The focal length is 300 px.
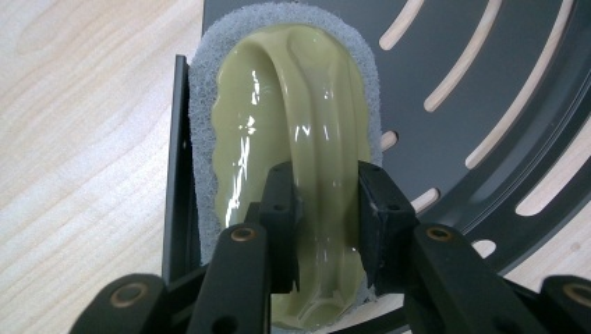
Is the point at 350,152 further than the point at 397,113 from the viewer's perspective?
No

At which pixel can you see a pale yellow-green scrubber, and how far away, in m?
(279, 132), 0.108 m

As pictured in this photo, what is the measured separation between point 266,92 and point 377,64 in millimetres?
76

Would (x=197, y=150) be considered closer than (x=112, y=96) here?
Yes

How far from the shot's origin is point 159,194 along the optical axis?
0.151 metres

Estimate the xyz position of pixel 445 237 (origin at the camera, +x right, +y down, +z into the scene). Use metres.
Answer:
(0.035, 0.016, 0.071)

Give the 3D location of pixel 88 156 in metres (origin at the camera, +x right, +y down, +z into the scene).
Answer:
(-0.100, -0.005, 0.145)

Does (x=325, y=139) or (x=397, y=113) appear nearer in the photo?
(x=325, y=139)

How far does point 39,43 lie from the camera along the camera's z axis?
0.137 meters

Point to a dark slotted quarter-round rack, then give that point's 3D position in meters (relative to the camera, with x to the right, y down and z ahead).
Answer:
[488,84], at (0.105, -0.045, 0.164)

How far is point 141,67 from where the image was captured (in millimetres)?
143

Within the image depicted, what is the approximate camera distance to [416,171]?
0.539 feet

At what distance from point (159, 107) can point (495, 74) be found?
0.177 m

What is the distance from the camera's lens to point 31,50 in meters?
0.137

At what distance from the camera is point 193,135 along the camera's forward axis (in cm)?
11.9

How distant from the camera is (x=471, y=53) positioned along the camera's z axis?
0.528 ft

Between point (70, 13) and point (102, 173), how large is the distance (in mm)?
74

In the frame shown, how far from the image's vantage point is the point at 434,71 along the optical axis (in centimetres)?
16.0

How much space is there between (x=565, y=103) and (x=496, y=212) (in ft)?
0.239
